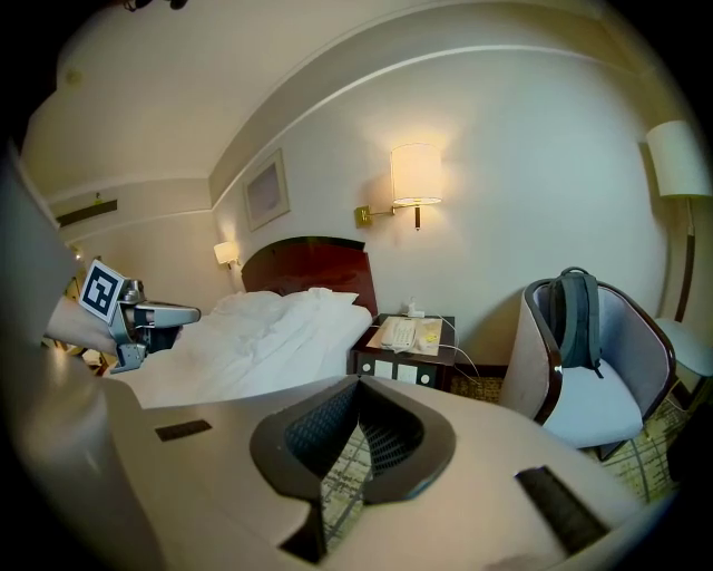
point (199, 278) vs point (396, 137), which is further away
Point (199, 278)

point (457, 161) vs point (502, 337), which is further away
Point (502, 337)

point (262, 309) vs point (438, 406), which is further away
Point (262, 309)

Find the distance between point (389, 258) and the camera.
1.073 m

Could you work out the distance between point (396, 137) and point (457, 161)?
0.387 m

